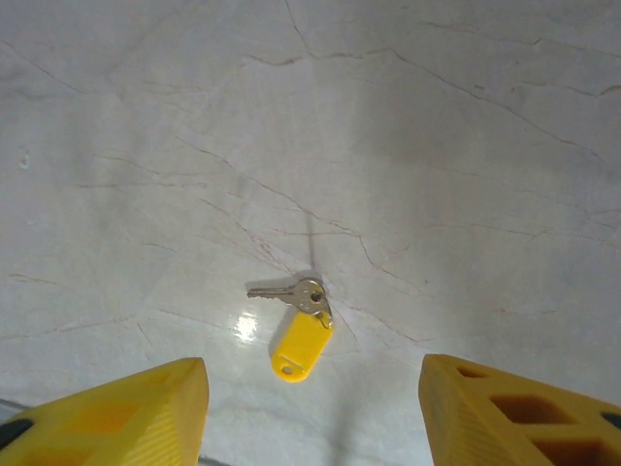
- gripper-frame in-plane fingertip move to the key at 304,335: Left by 0.3 cm / down by 6.5 cm.
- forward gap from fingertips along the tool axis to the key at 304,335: 9.1 cm.
